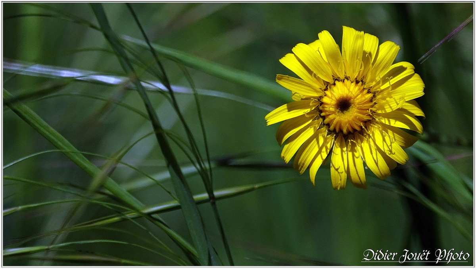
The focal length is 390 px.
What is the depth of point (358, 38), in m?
0.086
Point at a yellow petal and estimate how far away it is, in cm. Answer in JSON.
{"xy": [338, 164], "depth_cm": 8.9}
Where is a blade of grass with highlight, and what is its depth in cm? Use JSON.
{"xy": [164, 148], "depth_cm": 8.5}
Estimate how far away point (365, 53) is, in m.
0.087
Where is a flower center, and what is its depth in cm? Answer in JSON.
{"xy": [346, 107], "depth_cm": 8.9}
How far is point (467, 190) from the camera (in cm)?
9.7
